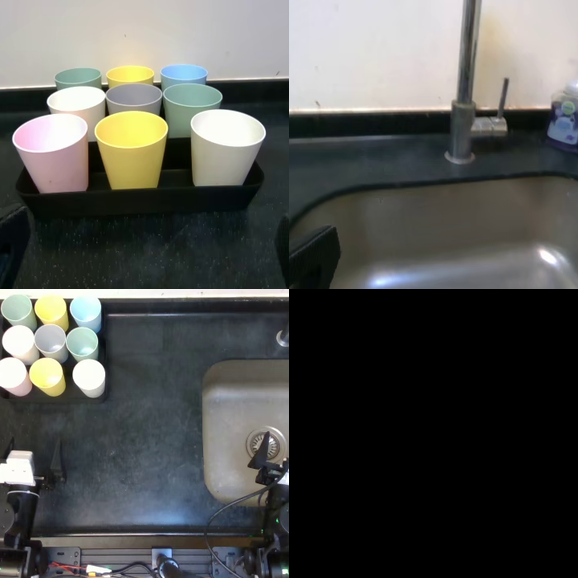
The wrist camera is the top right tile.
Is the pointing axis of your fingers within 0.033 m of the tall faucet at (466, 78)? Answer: Yes
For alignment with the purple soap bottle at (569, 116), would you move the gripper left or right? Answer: Right
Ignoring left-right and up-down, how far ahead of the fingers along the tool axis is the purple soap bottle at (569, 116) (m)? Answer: About 0.381 m
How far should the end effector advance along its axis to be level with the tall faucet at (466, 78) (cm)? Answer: About 31.4 cm
